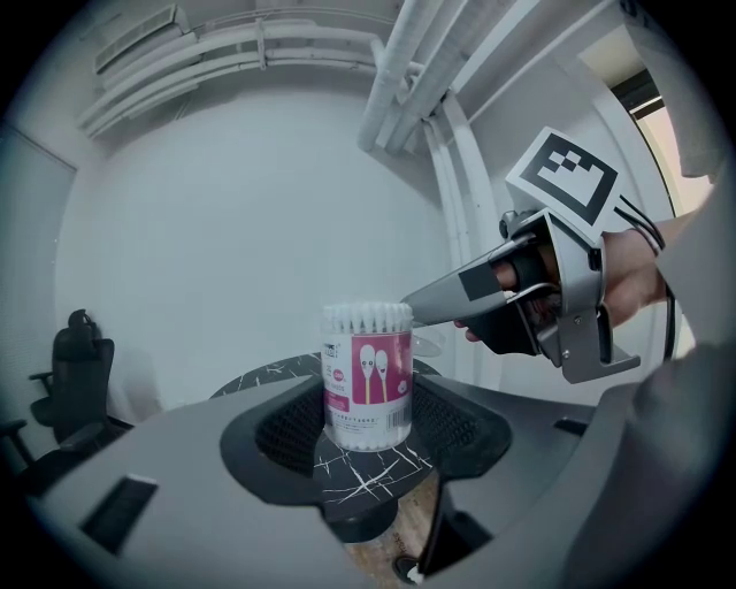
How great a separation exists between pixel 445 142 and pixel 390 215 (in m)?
0.566

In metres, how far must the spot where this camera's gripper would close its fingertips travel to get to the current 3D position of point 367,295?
0.932

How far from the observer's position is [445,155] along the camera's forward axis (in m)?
0.765

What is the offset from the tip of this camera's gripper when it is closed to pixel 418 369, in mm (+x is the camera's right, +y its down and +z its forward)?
(189, 250, 529)

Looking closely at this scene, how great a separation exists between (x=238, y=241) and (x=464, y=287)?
1.139 meters

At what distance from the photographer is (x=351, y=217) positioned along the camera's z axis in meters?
1.033

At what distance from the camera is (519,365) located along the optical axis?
0.621m

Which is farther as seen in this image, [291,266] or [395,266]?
[395,266]

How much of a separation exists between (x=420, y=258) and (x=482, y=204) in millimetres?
574

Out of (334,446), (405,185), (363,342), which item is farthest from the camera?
(405,185)

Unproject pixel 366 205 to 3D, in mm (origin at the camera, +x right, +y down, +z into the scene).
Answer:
(-11, -572, 1064)

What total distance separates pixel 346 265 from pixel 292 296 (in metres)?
0.357

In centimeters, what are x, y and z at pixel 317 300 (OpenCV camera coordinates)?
(-28.2, 4.5, 96.0)

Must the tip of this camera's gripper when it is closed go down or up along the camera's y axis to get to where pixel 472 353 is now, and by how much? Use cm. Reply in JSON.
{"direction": "down", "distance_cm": 26.2}

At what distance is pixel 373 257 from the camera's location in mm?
1063

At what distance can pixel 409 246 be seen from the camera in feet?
3.735

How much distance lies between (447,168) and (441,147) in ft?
0.476

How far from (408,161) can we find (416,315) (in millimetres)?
1531

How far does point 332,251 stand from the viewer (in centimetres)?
99.4

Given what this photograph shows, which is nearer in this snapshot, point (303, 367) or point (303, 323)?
point (303, 367)

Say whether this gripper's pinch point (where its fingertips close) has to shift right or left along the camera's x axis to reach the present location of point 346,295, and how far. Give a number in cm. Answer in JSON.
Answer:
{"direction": "left", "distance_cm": 13.1}

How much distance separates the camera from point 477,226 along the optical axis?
0.670m

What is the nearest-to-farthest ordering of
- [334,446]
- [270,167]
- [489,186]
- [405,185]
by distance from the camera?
1. [334,446]
2. [489,186]
3. [270,167]
4. [405,185]

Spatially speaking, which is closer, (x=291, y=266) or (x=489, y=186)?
(x=489, y=186)

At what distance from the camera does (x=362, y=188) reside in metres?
1.063

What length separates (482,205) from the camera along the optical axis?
24.23 inches

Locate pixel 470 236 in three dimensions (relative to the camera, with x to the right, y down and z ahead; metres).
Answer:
(0.484, -0.266, 0.728)
